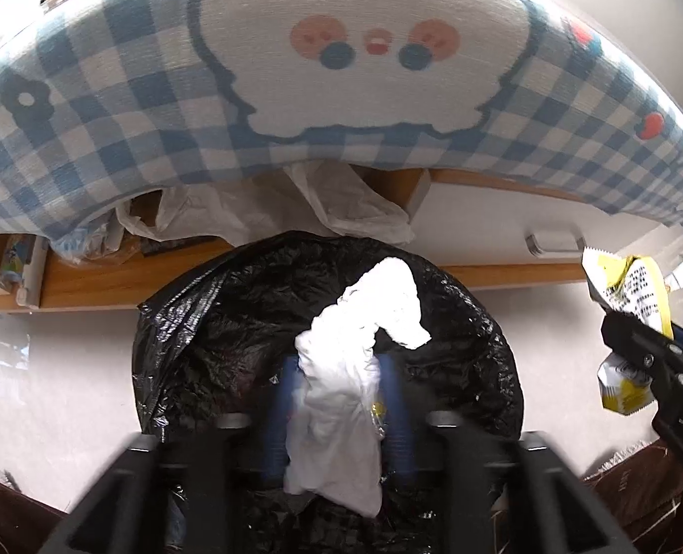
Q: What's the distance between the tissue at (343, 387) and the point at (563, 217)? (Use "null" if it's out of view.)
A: Approx. 296 mm
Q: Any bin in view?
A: Yes
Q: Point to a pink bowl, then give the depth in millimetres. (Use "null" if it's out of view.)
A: null
